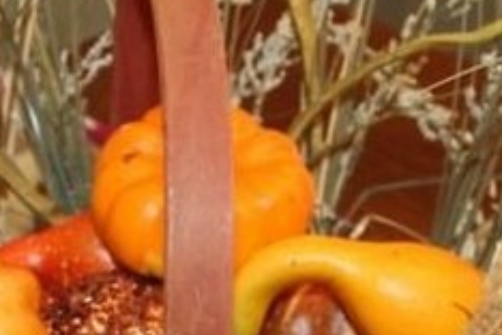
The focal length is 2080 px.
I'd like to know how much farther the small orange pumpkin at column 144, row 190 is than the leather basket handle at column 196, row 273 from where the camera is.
14.0 centimetres
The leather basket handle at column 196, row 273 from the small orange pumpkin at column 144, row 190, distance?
14.6 centimetres
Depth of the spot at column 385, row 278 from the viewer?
84.1 centimetres
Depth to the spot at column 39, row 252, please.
93.1 centimetres
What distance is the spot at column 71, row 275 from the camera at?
92.4 centimetres
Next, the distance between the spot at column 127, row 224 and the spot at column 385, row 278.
11.0 centimetres
